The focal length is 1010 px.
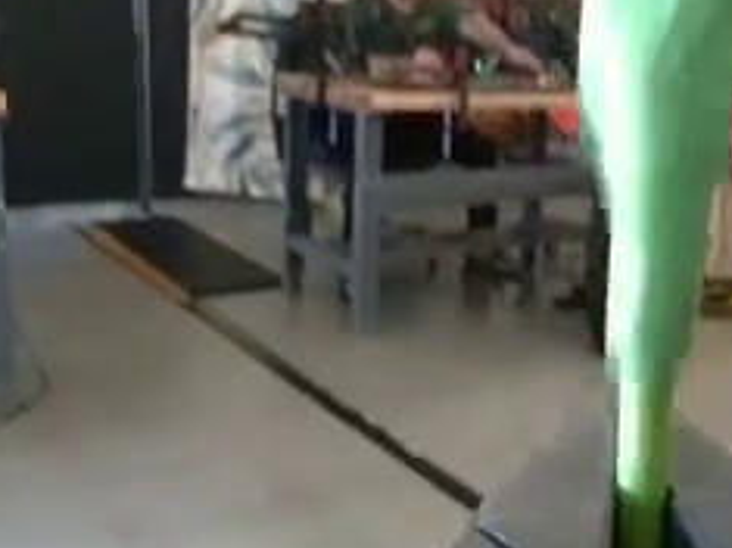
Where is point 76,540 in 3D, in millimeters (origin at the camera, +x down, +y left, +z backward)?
(563, 598, -2253)

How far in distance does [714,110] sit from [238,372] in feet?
10.557

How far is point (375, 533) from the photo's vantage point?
2.250 m

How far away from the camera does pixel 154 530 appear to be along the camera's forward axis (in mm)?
2293

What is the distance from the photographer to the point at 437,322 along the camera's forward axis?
3.770 metres

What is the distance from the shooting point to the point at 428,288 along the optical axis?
4.204m

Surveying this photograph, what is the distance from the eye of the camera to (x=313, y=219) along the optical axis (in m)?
4.161

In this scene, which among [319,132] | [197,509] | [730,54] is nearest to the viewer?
[730,54]

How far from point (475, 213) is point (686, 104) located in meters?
4.113

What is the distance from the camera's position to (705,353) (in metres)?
3.374

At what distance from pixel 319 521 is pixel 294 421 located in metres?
0.571

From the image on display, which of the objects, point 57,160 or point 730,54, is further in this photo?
point 57,160

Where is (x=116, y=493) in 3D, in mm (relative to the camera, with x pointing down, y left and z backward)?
(509, 563, -2460)

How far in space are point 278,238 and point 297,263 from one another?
79.7 centimetres

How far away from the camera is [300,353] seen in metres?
3.415

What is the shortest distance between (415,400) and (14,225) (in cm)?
285.0

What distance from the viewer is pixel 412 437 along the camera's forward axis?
2.749 m

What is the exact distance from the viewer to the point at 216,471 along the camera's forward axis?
100.99 inches

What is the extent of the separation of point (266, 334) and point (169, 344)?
0.317 meters

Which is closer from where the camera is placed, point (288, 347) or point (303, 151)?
point (288, 347)

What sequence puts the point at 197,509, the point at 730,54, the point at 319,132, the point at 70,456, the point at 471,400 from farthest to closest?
the point at 319,132 > the point at 471,400 > the point at 70,456 > the point at 197,509 > the point at 730,54

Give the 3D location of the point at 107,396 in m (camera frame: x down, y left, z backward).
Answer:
(0.352, 0.722, -3.049)

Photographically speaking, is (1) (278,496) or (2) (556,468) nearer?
(2) (556,468)
